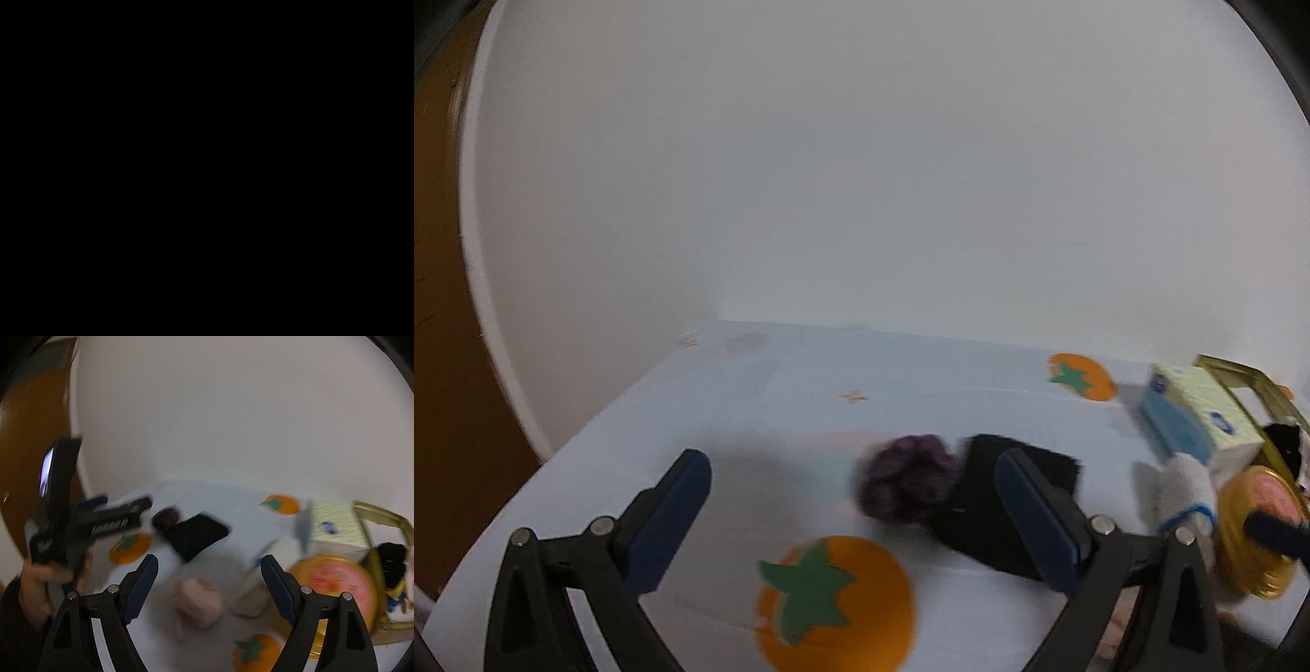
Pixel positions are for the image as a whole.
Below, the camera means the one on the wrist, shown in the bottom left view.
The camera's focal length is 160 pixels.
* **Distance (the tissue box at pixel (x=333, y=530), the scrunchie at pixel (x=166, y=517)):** 252 mm
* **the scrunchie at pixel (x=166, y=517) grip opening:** 50 mm
